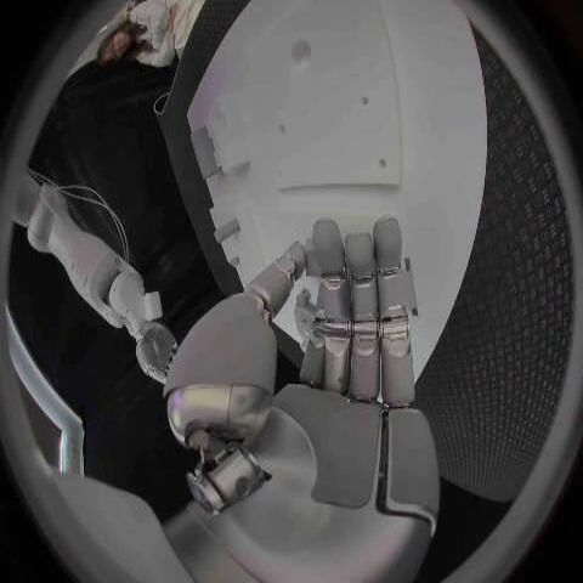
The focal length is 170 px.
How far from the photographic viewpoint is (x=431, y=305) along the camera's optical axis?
9.5 centimetres

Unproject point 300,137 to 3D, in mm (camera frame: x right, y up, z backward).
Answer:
(5, 87, -97)

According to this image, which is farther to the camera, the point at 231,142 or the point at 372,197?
the point at 231,142

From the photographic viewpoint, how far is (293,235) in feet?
0.533

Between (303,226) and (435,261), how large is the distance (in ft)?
0.360

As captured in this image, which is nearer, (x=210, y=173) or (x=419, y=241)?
(x=419, y=241)

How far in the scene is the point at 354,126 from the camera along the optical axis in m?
0.071

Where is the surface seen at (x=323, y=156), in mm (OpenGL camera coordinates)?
(20, 72, -94)

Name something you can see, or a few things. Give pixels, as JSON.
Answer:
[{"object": "board", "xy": [364, 109]}]

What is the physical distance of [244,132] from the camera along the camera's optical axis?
0.433 ft

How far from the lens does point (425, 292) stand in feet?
0.310

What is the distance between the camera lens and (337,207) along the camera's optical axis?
4.49 inches

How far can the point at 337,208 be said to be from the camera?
0.373ft

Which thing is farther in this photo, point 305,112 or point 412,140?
point 305,112

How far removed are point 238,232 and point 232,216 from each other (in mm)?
21

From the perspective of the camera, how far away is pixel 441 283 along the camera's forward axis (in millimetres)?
83

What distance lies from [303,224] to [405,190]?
0.090 meters

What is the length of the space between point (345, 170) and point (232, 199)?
0.596ft
